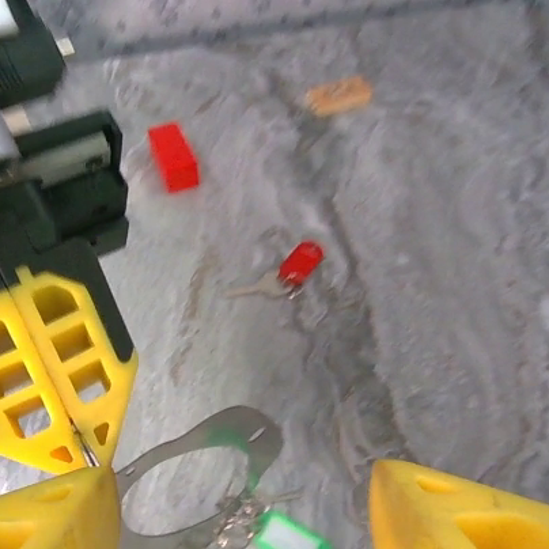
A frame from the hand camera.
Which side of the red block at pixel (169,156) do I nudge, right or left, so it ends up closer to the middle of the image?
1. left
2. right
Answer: 1. left
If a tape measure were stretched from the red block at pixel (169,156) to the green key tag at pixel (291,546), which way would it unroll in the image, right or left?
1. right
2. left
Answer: 1. right
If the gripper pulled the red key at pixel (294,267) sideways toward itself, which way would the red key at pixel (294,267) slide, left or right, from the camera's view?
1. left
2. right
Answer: 1. left
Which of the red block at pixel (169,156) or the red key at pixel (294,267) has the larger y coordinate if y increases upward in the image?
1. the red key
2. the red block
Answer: 2. the red block
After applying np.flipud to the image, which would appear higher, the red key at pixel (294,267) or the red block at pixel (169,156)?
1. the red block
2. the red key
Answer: 2. the red key
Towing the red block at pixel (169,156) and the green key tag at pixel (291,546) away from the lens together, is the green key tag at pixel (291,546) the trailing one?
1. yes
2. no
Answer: 1. yes
